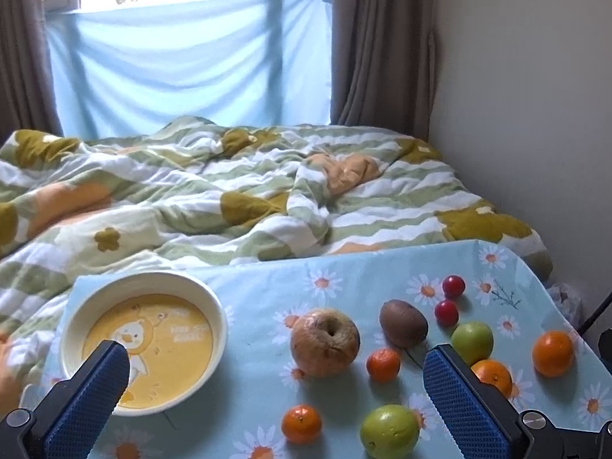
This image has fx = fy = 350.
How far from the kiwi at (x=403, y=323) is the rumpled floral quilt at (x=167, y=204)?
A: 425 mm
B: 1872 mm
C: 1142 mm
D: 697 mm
D
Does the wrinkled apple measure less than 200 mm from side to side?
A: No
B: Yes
B
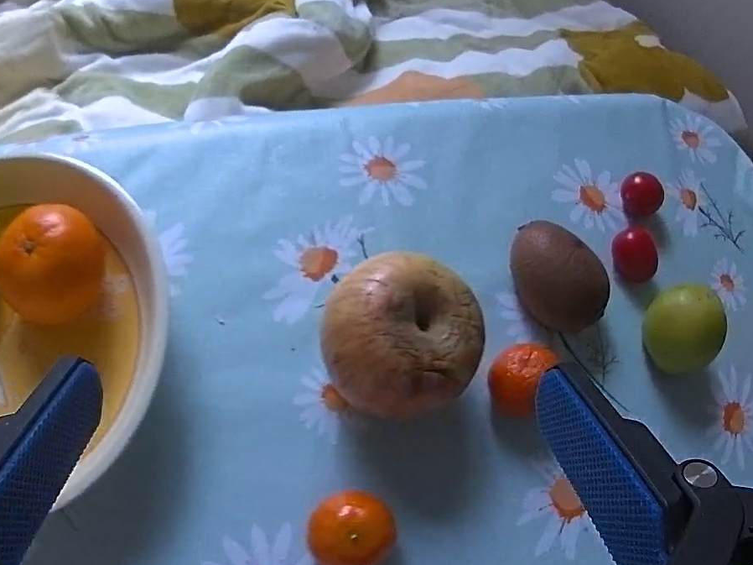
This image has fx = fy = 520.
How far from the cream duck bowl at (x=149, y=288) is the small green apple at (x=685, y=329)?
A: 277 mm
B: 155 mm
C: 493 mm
A
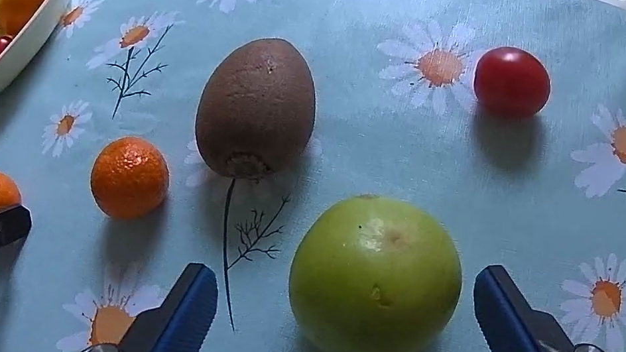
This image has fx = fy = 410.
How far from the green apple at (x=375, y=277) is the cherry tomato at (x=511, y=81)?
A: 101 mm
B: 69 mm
A
